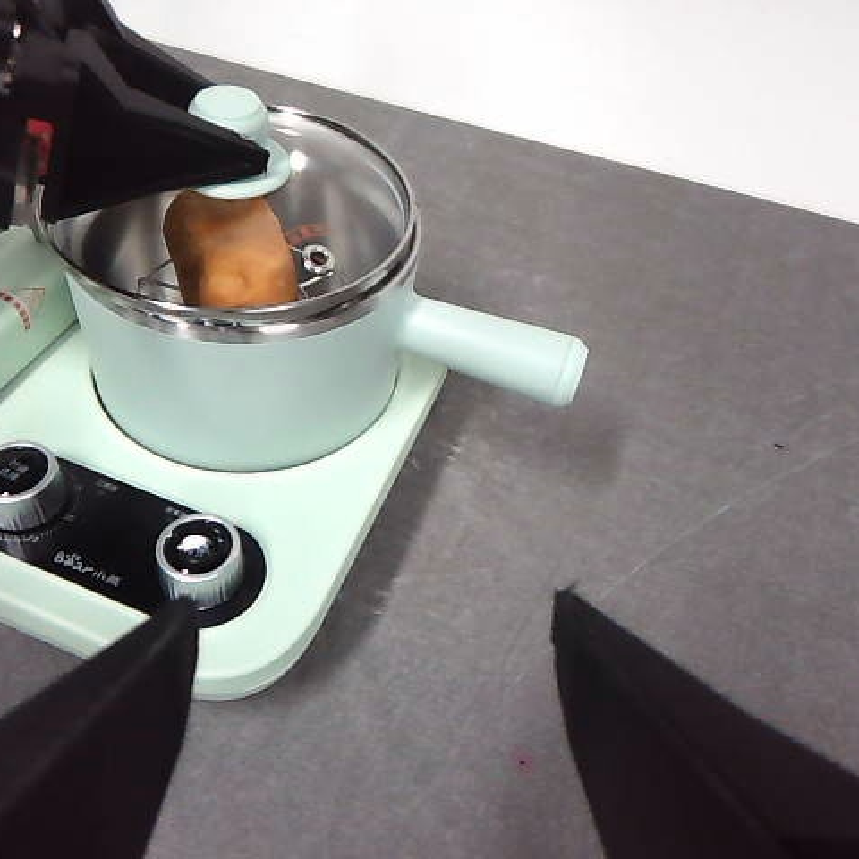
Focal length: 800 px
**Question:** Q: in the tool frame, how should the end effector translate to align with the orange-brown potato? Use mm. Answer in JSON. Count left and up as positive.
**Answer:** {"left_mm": 62, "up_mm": 16}

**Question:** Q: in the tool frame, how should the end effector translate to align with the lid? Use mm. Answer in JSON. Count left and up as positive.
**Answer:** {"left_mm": 17, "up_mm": 34}

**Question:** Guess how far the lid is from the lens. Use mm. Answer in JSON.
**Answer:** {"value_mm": 394}

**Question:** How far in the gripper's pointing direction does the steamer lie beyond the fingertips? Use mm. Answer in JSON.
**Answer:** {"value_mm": 214}

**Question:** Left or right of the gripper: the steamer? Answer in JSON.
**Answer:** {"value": "left"}

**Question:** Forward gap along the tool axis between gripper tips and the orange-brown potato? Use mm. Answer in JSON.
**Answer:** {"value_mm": 249}

